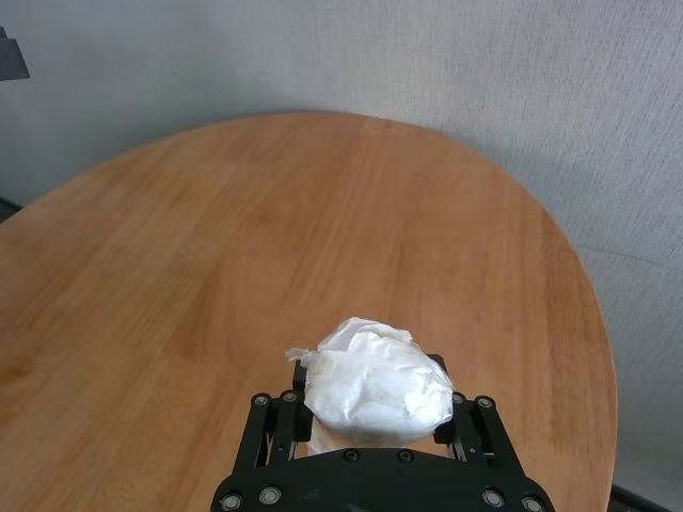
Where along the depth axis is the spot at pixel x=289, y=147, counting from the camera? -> About 0.49 meters.
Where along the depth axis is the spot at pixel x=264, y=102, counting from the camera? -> About 0.59 meters.
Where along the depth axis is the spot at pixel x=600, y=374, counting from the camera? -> About 0.26 meters.
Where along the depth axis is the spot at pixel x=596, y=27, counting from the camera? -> About 0.33 meters.
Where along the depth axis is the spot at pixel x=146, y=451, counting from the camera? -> About 0.27 meters.
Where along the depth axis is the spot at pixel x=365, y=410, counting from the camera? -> About 0.13 meters.
